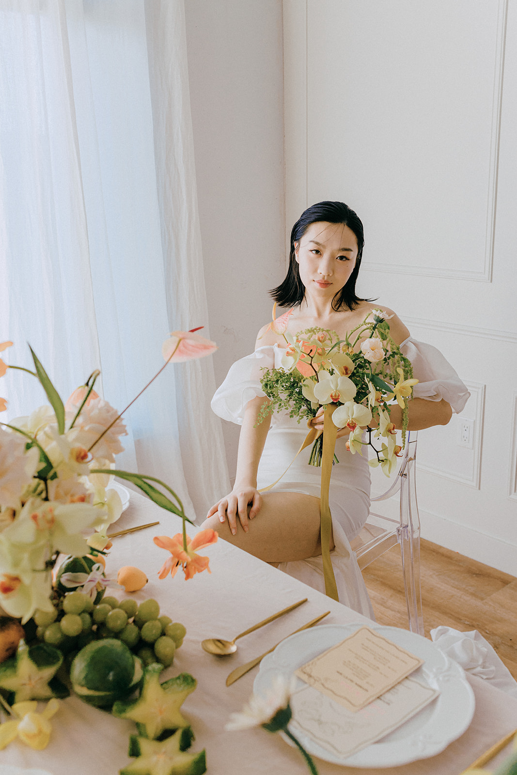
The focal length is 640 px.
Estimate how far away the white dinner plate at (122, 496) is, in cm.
146.6
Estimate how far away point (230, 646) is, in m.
0.922
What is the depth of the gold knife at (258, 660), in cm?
87.2
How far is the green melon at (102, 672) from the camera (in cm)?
77.1
